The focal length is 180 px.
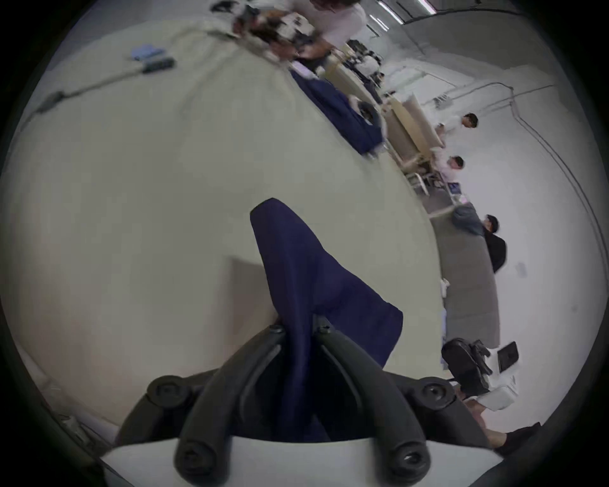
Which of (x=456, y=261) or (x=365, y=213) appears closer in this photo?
(x=365, y=213)

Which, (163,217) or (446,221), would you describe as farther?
(446,221)

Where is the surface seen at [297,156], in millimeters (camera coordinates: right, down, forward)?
(-12, -160, 307)

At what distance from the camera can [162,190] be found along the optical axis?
145 mm

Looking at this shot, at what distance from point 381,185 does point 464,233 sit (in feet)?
3.248

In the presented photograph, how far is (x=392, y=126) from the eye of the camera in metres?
1.068

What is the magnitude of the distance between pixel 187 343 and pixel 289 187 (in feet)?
0.786

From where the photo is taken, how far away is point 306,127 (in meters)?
0.369

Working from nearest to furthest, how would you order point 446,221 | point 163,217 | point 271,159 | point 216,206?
1. point 163,217
2. point 216,206
3. point 271,159
4. point 446,221

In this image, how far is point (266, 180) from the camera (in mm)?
241

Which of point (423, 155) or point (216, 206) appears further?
point (423, 155)

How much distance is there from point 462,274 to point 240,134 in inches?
54.57

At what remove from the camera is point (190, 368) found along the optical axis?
115mm

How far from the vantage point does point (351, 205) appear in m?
0.375

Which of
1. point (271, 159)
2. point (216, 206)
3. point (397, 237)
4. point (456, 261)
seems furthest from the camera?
point (456, 261)

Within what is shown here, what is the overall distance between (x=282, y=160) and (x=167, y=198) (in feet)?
0.617

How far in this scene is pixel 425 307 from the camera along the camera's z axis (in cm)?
56.9

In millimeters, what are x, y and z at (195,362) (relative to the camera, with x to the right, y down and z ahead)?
(-98, 107, 120)

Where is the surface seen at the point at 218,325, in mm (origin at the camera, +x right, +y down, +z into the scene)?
(-82, 77, 147)

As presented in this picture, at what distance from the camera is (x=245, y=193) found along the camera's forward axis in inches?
8.36

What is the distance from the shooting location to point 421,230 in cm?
84.3

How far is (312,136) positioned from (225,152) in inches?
9.40

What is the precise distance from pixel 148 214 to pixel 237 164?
0.132 meters
